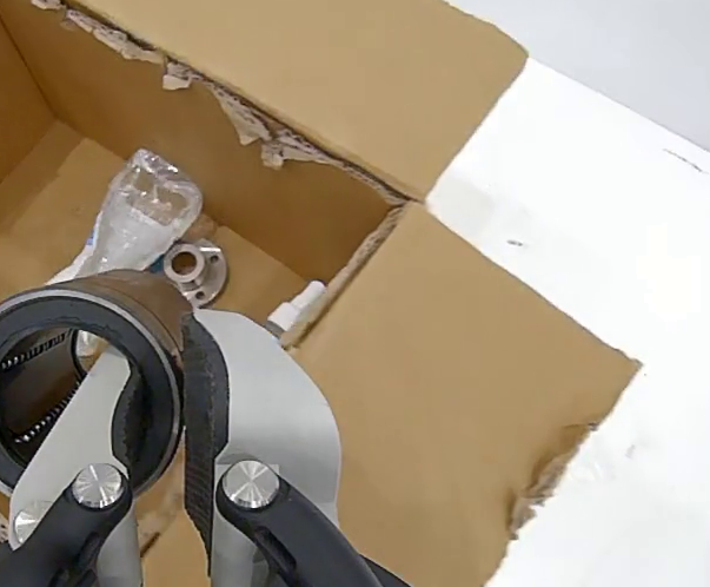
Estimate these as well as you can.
i need the depth for the surface at x=266, y=163 30.4 centimeters
i need the depth for the surface at x=389, y=308 25.0 centimeters
i need the depth for the surface at x=542, y=424 25.1 centimeters
i need the depth for the surface at x=153, y=341 11.2 centimeters
i need the depth for the surface at x=85, y=435 9.0 centimeters
i need the depth for the surface at x=52, y=106 40.6 centimeters
How far does the surface at x=369, y=188 lie from the point of view of this shot? 27.8 centimeters
